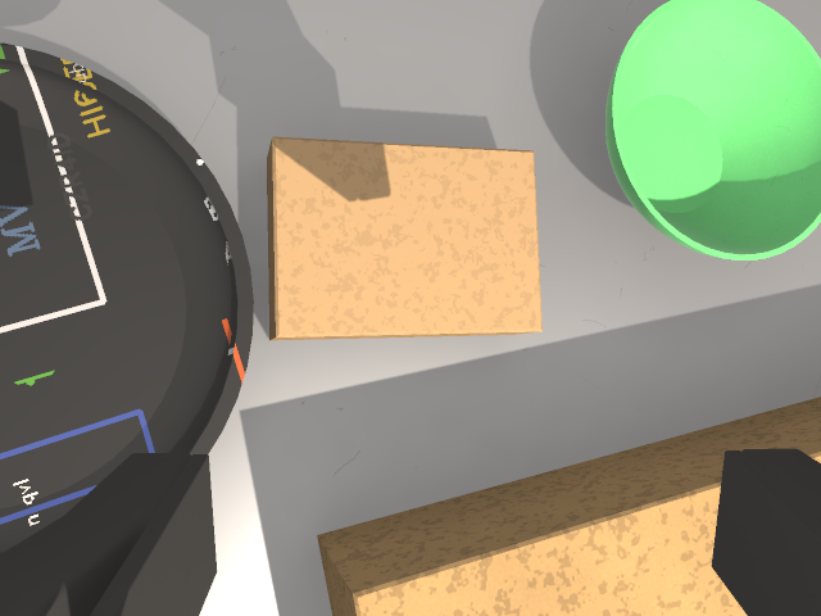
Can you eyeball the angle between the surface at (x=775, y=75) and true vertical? 30°.
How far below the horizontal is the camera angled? 74°.
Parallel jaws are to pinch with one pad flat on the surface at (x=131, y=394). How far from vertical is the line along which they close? 0°.
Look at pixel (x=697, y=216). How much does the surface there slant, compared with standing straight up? 42°.
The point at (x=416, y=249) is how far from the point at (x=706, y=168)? 11.7 cm.
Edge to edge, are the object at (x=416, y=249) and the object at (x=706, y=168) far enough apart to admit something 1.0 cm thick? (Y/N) Y.
